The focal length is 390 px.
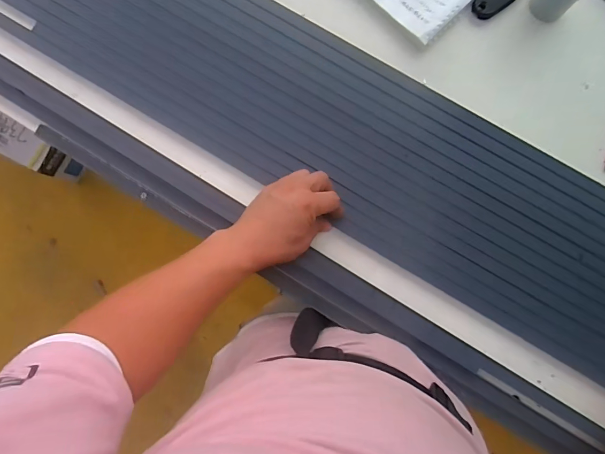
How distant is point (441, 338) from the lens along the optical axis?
0.486 m

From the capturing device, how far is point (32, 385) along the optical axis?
28.0 cm

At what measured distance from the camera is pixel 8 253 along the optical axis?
4.906 feet

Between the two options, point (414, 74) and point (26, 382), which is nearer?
point (26, 382)

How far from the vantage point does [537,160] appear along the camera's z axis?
524 millimetres

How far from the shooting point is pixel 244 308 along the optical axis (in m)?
1.426

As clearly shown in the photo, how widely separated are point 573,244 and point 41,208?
1634 millimetres

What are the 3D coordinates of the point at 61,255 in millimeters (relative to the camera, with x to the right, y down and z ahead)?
(-860, 100, 1454)

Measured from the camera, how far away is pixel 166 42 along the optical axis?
0.533 m

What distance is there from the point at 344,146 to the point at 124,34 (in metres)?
0.335

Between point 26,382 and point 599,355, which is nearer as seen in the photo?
point 26,382

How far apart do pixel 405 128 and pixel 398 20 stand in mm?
142

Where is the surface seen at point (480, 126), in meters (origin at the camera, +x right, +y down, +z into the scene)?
(0.245, -0.139, 0.527)

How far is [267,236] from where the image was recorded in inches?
16.42

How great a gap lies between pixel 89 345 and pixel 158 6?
0.448 meters

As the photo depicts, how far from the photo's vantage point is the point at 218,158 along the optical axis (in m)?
0.554

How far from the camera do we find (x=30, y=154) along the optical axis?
128.1 cm

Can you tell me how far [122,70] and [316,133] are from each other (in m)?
0.278

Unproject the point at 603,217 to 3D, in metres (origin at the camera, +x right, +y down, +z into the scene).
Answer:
(0.392, -0.013, 0.498)

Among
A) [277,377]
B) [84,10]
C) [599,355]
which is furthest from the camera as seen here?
[84,10]

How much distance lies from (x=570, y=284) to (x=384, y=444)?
339 millimetres

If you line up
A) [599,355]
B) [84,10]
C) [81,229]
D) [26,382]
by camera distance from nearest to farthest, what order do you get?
[26,382]
[599,355]
[84,10]
[81,229]

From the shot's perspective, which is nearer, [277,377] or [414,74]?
[277,377]
